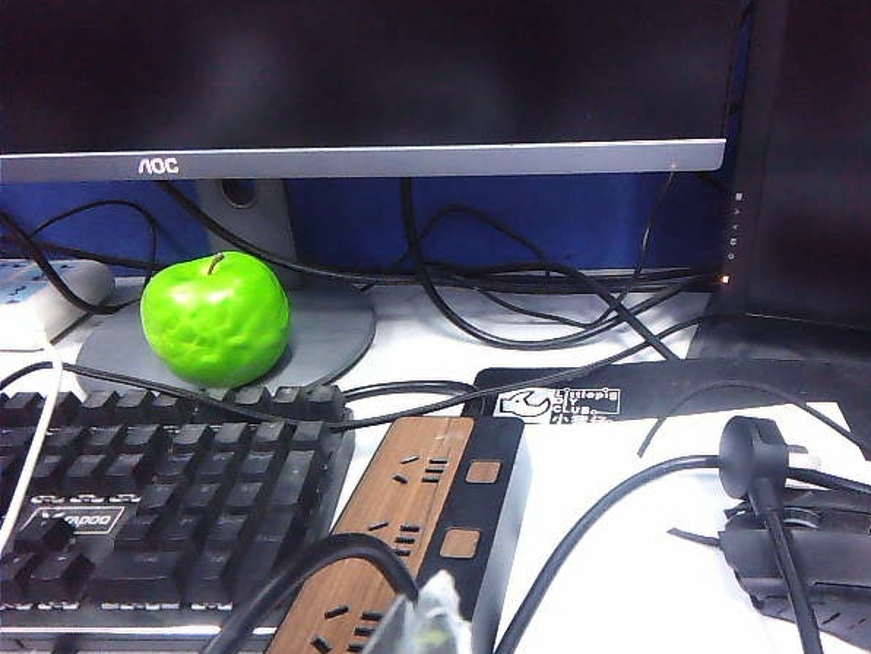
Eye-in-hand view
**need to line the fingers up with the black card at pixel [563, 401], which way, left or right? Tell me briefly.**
Right!

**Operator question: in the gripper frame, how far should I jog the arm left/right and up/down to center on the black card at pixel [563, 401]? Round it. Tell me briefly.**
You'd move 0.06 meters to the right and 0.15 meters down.

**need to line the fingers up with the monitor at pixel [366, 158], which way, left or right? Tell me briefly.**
Left!

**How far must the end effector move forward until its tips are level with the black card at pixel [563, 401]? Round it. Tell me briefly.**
The black card at pixel [563, 401]: 0.26 meters.

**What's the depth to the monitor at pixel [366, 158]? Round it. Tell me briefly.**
About 0.36 meters from the camera.

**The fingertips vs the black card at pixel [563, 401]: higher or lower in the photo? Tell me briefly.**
In the photo, the fingertips appear lower than the black card at pixel [563, 401].

